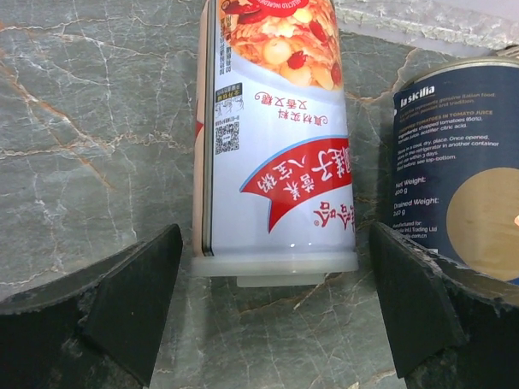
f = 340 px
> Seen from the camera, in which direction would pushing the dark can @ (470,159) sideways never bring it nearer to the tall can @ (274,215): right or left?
right
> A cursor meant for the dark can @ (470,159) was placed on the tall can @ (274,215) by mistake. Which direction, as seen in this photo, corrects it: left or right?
right
